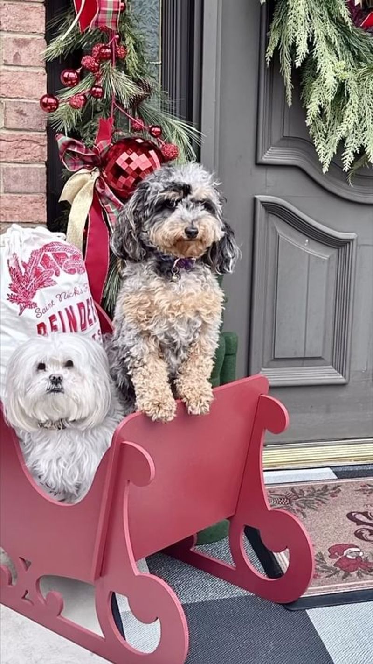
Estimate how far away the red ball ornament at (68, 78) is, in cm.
178.8
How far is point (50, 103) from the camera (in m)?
1.771
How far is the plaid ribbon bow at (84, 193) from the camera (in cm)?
184.2
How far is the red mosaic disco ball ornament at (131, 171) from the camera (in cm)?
179.0
